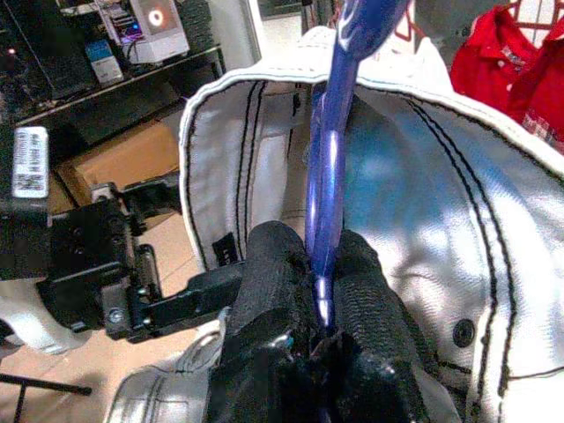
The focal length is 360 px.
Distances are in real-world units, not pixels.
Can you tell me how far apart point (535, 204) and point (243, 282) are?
7.2 cm

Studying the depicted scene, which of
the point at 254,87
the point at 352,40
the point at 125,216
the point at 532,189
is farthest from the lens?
the point at 125,216

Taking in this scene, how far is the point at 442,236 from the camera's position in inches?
4.43

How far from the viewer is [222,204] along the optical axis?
0.155 meters

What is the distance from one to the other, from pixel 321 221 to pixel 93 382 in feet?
3.527

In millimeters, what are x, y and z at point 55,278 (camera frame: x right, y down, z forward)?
(-92, 29, 145)

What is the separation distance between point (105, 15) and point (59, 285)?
1227 millimetres

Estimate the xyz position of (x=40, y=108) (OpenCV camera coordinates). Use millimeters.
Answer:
(-692, -284, 1030)

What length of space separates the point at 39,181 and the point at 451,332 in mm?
145

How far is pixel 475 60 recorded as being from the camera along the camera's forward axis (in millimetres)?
580

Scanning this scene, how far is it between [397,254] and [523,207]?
51mm

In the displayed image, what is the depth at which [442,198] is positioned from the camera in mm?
108

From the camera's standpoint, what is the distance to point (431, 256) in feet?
0.391

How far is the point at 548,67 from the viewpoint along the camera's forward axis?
0.459 metres

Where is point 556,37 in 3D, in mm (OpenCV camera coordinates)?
(337, -207, 435)

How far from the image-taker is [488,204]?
0.094m

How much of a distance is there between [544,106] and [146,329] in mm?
555

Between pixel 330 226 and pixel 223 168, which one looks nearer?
pixel 330 226

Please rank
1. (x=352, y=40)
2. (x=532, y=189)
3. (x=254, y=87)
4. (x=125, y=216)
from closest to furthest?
(x=352, y=40) < (x=532, y=189) < (x=254, y=87) < (x=125, y=216)

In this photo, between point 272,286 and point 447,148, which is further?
point 447,148

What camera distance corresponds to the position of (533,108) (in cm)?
49.5

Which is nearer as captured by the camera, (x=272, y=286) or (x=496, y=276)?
(x=272, y=286)

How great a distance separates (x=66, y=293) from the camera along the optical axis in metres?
0.148
